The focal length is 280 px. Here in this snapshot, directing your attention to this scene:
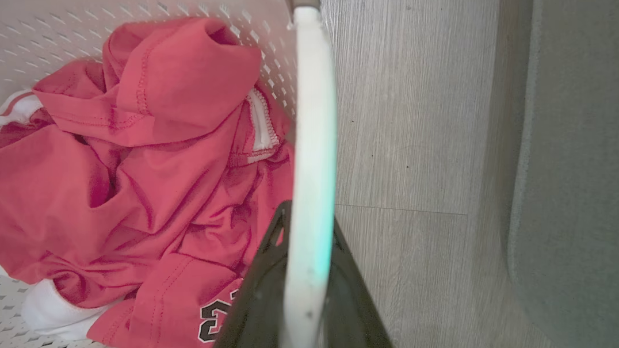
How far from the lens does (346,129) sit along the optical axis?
1.296 ft

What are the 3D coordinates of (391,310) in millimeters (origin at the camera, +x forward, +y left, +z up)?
(405, -113, -189)

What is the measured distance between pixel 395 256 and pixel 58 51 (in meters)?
0.415

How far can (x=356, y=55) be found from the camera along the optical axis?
387 mm

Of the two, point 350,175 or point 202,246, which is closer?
point 202,246

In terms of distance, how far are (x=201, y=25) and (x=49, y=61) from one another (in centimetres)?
13.9

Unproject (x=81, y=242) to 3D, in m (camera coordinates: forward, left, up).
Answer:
(0.179, 0.148, -0.045)

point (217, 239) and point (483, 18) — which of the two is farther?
point (483, 18)

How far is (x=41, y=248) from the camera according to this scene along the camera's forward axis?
19.1cm

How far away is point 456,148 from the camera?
0.383 metres

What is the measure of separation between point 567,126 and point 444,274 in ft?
0.878

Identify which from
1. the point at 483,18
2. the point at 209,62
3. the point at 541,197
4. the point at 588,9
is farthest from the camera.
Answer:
the point at 483,18

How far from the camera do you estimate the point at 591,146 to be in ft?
0.560

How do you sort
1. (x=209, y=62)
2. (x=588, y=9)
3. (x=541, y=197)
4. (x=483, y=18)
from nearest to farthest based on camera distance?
(x=209, y=62) < (x=588, y=9) < (x=541, y=197) < (x=483, y=18)

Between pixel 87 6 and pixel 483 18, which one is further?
pixel 483 18

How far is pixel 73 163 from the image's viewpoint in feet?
0.608

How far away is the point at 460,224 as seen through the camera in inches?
15.31

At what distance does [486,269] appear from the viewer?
391 millimetres

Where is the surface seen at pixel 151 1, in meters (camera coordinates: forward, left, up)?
(0.152, 0.090, 0.098)

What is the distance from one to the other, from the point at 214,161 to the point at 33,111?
0.516ft

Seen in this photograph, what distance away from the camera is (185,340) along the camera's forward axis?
0.569 ft

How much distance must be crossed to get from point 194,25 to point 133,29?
0.052 meters

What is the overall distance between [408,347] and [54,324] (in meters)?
0.405
